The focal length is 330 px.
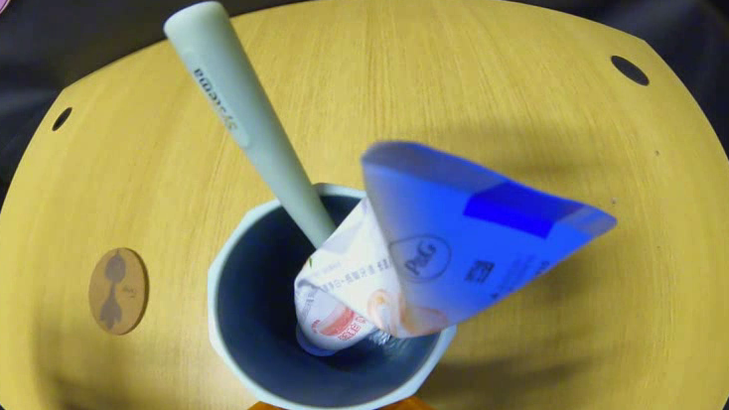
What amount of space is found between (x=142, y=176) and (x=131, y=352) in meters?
0.179

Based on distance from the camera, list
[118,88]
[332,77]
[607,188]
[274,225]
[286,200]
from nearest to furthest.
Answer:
[286,200], [274,225], [607,188], [332,77], [118,88]

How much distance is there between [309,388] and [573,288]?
17.1 centimetres

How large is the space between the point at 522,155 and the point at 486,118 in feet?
0.135

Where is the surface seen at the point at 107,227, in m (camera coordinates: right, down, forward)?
(-0.238, 0.015, 0.226)

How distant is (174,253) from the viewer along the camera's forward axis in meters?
0.206

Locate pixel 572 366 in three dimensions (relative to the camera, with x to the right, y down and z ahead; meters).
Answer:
(0.136, 0.108, 0.144)

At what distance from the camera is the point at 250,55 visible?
285 mm

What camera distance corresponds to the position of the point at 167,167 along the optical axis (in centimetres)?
24.0

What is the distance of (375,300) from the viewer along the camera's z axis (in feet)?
0.244

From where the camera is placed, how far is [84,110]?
0.324 m

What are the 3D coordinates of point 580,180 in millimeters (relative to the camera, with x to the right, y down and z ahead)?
(155, -26, 191)

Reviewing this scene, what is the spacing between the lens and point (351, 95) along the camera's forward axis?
24.0cm

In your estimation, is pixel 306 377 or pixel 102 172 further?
pixel 102 172

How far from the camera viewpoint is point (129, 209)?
0.229 m

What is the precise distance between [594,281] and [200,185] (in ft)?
0.969

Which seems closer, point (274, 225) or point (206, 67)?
point (206, 67)

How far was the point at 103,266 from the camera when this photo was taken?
0.210 meters

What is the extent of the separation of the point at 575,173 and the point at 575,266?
0.076m

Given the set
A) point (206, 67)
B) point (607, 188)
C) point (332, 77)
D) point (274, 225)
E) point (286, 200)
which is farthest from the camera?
point (332, 77)

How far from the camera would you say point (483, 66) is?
0.240 m

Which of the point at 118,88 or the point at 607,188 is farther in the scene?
the point at 118,88

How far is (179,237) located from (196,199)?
0.036 meters
